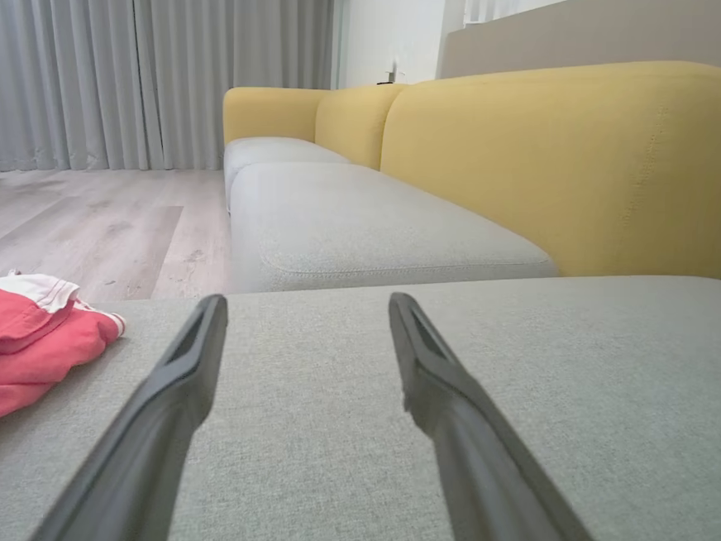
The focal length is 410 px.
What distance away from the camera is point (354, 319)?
1.296 feet

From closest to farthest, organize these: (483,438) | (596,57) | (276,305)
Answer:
(483,438) < (276,305) < (596,57)

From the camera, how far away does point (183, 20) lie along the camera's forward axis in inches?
117.43

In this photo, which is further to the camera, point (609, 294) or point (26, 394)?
point (609, 294)

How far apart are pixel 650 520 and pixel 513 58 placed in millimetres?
1517

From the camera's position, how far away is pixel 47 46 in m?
2.720

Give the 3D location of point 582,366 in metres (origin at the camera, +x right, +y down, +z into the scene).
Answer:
(0.178, 0.078, 0.346)

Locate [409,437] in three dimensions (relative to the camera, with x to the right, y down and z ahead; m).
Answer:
(0.030, 0.104, 0.254)

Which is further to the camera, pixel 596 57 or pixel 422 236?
pixel 596 57

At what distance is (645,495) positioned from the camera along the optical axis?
0.238 metres

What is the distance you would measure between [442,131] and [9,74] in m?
3.396

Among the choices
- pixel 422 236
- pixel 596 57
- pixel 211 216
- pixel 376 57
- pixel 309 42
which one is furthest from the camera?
pixel 309 42

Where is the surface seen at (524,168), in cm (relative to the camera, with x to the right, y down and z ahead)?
(35.3, -22.2, 93.1)

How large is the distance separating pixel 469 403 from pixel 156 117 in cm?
373.9

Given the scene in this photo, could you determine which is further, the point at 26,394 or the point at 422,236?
the point at 422,236

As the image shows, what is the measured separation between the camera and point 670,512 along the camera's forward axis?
0.230 m

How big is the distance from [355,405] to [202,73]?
11.774ft

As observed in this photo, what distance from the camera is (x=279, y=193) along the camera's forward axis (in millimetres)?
1024

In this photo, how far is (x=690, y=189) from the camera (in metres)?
0.723

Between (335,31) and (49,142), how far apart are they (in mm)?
2503

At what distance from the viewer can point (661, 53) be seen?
969 mm

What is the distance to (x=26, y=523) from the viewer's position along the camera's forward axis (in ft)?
0.565

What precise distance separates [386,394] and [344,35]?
337.2cm
